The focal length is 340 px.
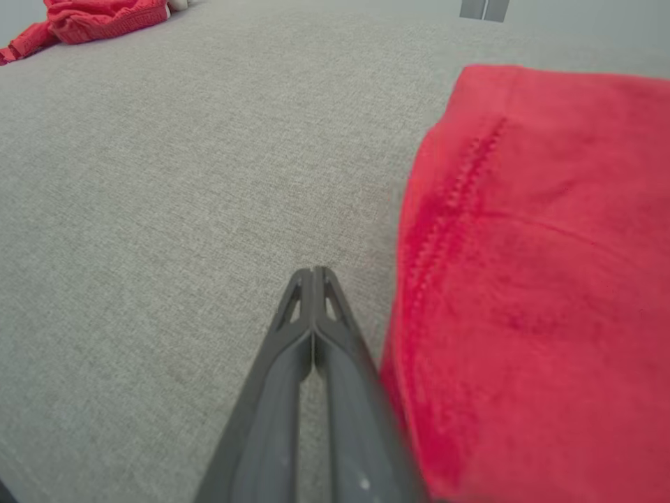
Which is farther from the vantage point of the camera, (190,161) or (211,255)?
(190,161)

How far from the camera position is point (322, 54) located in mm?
263

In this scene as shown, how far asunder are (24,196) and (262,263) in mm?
165

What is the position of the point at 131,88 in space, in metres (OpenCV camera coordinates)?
(-0.156, -0.126, 0.247)

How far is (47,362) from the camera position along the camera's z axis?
13.0 centimetres

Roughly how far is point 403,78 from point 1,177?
0.891 feet

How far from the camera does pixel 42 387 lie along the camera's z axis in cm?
12.5

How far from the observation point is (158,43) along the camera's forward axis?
308 mm

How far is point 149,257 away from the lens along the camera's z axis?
152mm

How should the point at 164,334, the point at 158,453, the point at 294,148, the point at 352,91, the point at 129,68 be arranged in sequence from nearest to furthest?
the point at 158,453
the point at 164,334
the point at 294,148
the point at 352,91
the point at 129,68

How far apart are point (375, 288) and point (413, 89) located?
147 millimetres

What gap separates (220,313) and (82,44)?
1.303 feet

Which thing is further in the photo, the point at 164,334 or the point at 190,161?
the point at 190,161

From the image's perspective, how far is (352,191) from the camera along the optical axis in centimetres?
16.5

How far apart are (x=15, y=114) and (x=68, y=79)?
56mm

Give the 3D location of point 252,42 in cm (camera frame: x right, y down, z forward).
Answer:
(-7.0, -17.9, 28.7)

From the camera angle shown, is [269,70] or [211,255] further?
[269,70]

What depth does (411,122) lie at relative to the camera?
19.6 centimetres

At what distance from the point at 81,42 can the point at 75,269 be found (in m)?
0.337

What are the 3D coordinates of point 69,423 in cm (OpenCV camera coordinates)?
(-9.9, 6.5, 11.7)

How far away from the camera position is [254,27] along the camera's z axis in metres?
0.316

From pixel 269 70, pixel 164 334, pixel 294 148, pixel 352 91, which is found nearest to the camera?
pixel 164 334

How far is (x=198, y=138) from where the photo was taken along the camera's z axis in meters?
0.200
